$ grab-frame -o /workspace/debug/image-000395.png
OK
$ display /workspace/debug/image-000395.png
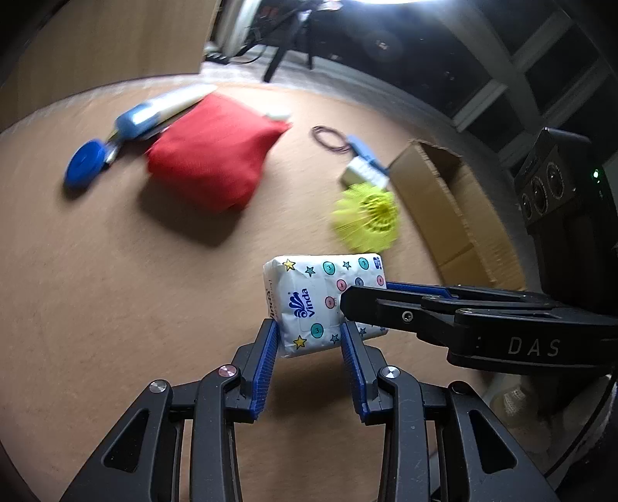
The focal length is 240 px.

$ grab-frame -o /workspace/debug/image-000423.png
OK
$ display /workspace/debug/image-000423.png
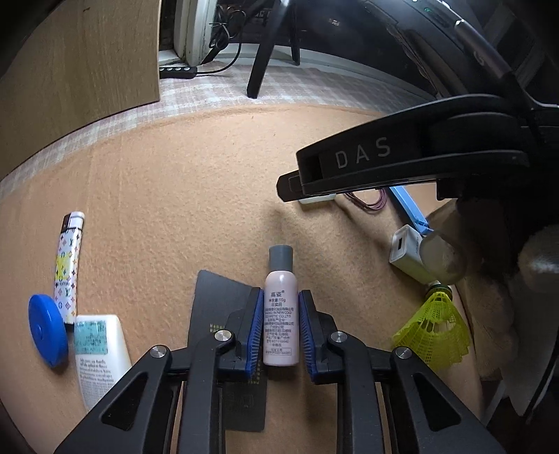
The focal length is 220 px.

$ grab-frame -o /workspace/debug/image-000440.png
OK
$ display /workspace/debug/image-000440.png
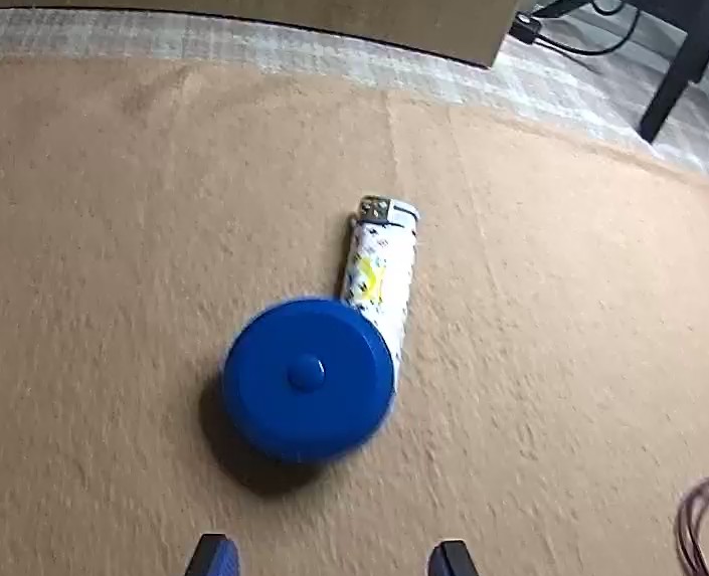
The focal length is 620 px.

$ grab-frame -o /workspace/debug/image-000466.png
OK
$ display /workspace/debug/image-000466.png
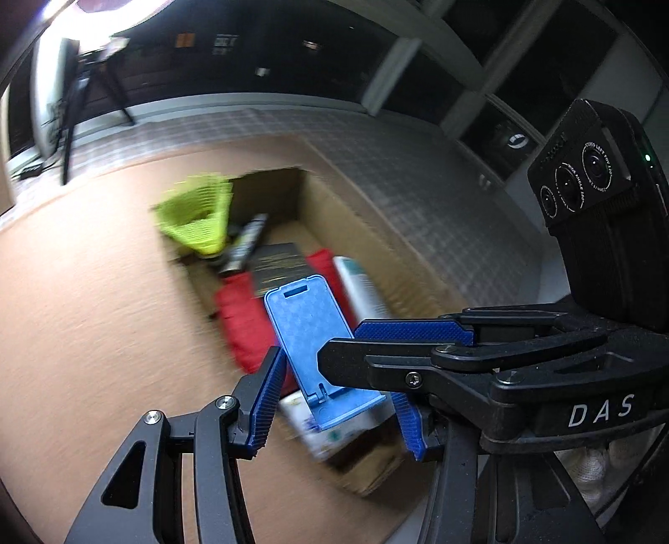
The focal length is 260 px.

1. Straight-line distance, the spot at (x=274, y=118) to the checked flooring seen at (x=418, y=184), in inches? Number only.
15.1
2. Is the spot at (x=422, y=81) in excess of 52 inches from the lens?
no
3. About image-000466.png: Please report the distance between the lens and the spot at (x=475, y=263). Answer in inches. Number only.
19.0
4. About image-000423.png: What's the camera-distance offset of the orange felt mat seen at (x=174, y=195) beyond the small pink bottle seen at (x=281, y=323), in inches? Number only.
1.3
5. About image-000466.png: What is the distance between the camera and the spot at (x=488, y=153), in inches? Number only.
42.2
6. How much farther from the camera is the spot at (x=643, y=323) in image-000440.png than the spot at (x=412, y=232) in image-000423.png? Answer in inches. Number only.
3.8
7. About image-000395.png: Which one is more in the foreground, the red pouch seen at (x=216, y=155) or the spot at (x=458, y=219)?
red pouch seen at (x=216, y=155)
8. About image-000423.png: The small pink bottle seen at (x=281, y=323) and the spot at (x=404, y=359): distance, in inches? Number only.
2.6
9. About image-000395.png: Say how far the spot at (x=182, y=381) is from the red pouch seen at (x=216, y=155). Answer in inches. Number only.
6.2
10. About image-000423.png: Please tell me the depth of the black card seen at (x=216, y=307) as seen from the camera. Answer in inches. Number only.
4.8
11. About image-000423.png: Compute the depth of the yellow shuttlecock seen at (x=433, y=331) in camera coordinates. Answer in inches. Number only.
5.4
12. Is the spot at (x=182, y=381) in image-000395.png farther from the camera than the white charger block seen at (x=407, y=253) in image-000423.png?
no
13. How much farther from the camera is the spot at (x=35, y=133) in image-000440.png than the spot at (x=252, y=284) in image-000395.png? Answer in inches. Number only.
2.2
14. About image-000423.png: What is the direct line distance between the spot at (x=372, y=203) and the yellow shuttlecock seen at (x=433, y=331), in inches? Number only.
5.2
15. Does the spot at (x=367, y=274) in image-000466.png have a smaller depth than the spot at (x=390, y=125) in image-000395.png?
yes
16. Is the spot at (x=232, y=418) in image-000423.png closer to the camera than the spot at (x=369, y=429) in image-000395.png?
yes
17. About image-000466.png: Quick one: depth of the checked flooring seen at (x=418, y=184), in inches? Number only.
22.8
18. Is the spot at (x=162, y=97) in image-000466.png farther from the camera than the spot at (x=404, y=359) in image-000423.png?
yes
